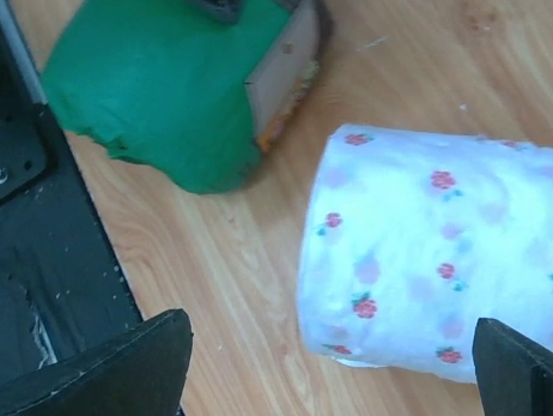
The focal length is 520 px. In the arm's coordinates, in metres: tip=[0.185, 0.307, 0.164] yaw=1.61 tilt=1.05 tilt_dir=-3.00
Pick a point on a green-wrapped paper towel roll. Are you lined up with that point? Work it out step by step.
Green-wrapped paper towel roll: at (177, 85)
Where the gripper would land if lowered straight down: (361, 331)
Offset right in the picture ≈ -0.084 m
Offset up in the picture ≈ 0.110 m
Picture right, in the arm's axes = (cos(yaw), sin(yaw)) = (cos(1.61), sin(1.61)) = (-0.039, 0.999)
Picture up, in the arm's axes = (-sin(yaw), cos(yaw)) = (-0.999, -0.039)
Move = offset right × picture right + offset up × picture up = -0.084 × (-0.039, 0.999) + 0.110 × (-0.999, -0.039) = (-0.107, -0.088) m
New position = tip + move = (0.185, 0.307) + (-0.107, -0.088) = (0.078, 0.219) m
Distance to move = √((-0.107)² + (-0.088)²) = 0.139 m
Lined up (within 0.02 m)? 0.139 ≥ 0.02, so no
